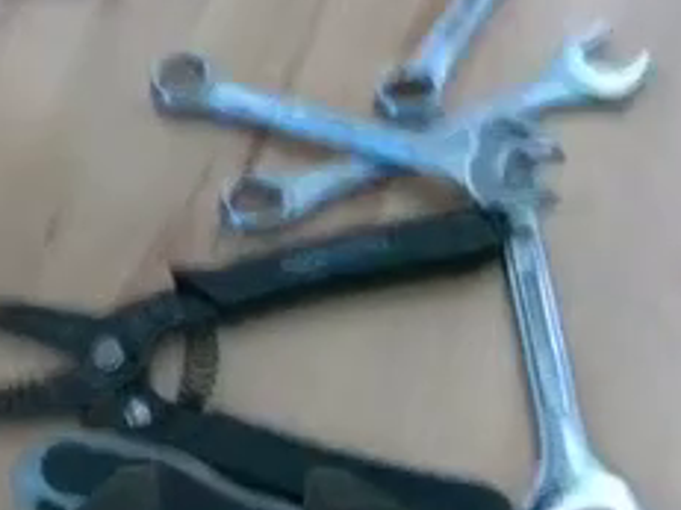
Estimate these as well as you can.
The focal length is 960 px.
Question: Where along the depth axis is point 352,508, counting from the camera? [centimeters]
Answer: 9 centimeters

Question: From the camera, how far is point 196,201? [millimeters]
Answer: 307 millimeters

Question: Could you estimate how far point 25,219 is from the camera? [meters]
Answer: 0.31 meters

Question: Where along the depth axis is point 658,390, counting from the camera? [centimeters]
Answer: 26 centimeters

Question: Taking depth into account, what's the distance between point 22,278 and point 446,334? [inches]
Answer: 5 inches

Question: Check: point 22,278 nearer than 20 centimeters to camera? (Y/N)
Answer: N

